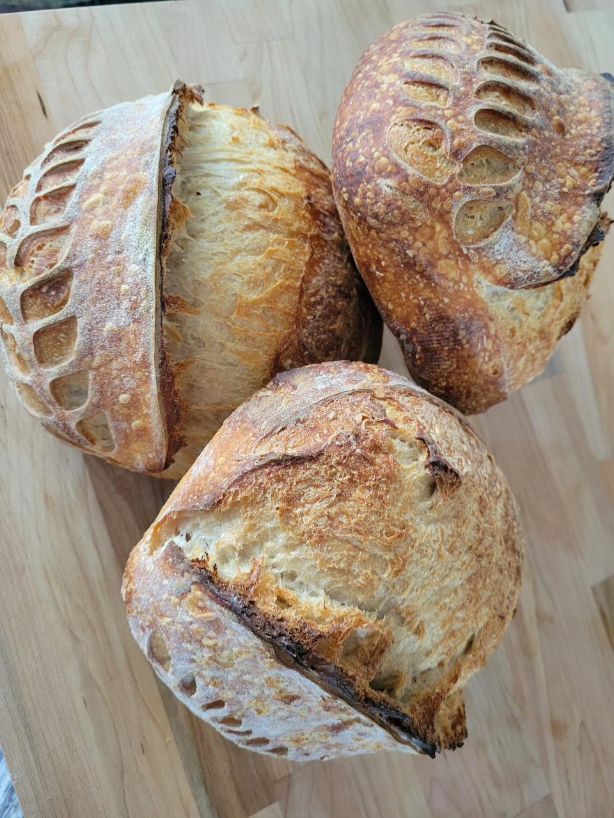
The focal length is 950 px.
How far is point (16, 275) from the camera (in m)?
0.523
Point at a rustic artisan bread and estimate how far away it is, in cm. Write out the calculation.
Position in the image: (329, 567)
Endpoints: (221, 728), (444, 404)
Size in the image = √((444 − 221)² + (728 − 404)²) = 393 px
Real size ≈ 20.0 cm
Depth = focal length × real size / size in the image = 950 × 20.0 / 393 = 48.3 cm
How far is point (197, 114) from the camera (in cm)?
55.7
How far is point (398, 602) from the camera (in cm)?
47.6
